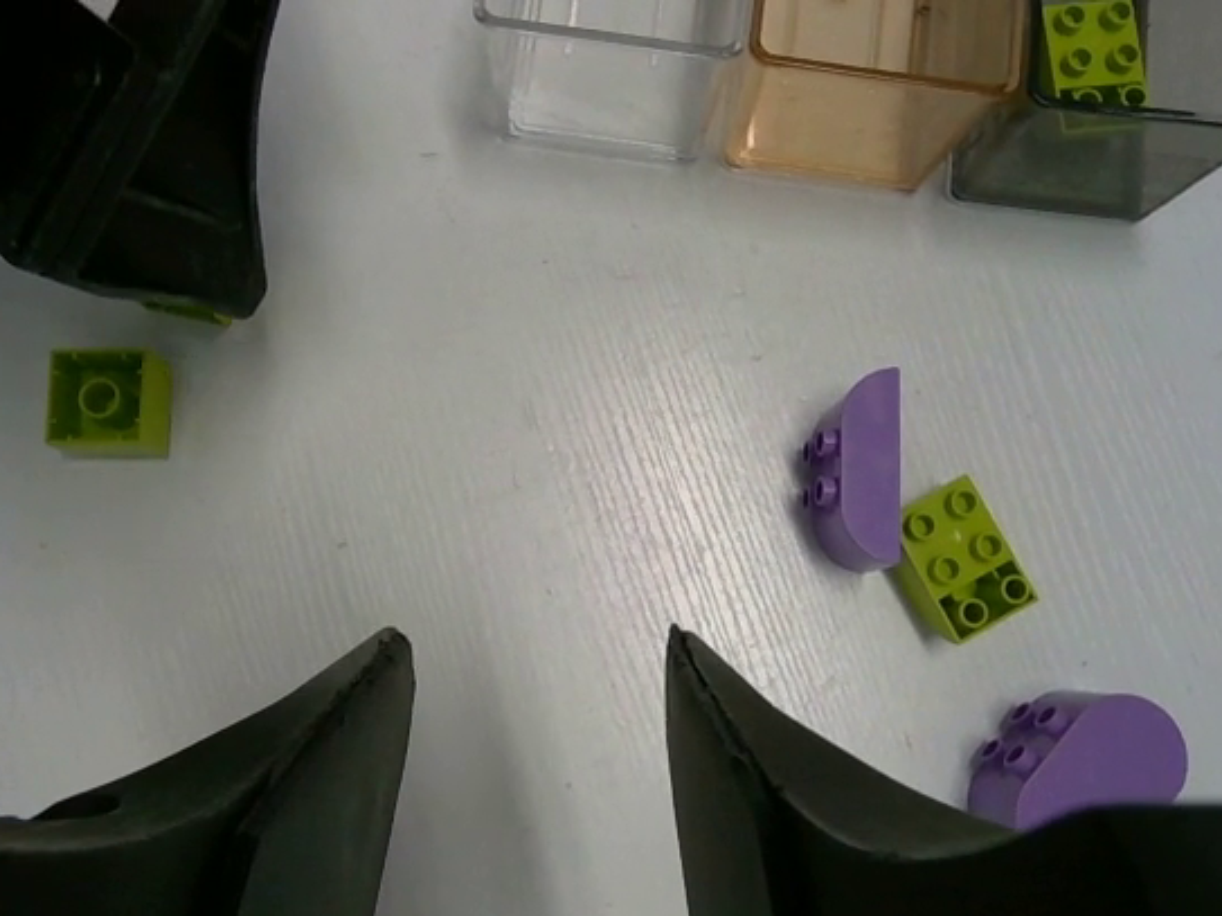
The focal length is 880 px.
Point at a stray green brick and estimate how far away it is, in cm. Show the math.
Pixel: (968, 557)
Edges: (916, 500), (989, 627)
Size in the image = sqrt((989 - 916)**2 + (627 - 500)**2) = 146 px
Actual size ~ 4.7 cm
Depth = focal length * actual size / size in the image = 880 * 4.7 / 146 = 28.3 cm
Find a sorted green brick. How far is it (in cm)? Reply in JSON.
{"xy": [1092, 41], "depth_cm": 30.5}
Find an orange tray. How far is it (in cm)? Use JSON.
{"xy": [869, 113], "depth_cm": 27.4}
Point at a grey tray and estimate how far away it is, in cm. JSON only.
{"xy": [1182, 158], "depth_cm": 27.7}
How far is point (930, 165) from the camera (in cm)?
30.1
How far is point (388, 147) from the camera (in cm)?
31.9
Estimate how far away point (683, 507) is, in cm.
30.6
